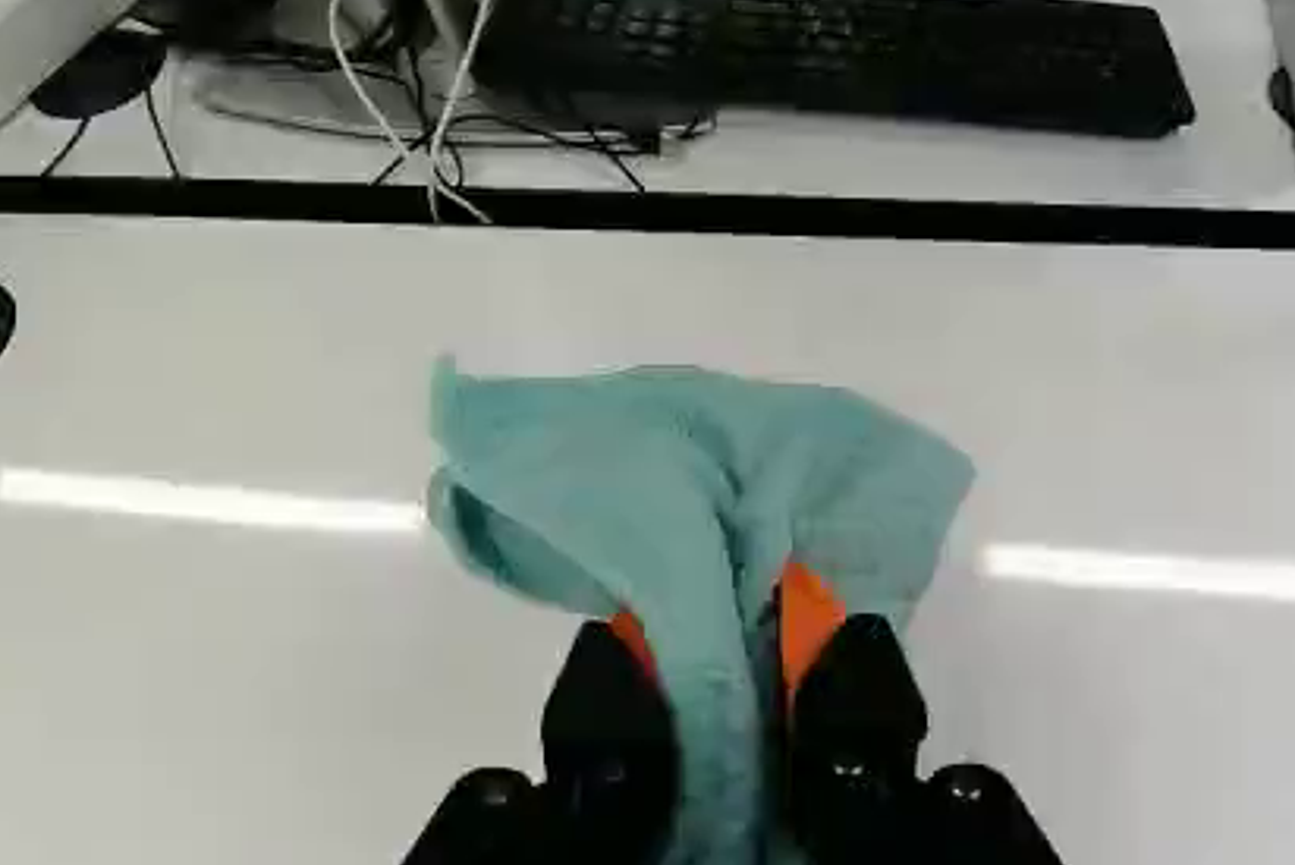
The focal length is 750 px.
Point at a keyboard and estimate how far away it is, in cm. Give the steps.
Pixel: (579, 29)
Edges: (489, 29), (1177, 64)
Size in pixels = √((1177 - 489)² + (64 - 29)²) = 689 px
Actual size ≈ 43.4 cm
Distance from the camera = focal length × actual size / size in pixels = 750 × 43.4 / 689 = 47.2 cm
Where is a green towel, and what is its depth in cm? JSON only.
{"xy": [655, 492], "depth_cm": 14.9}
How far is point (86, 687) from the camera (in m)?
0.330
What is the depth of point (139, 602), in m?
0.348
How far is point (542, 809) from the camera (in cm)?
11.7
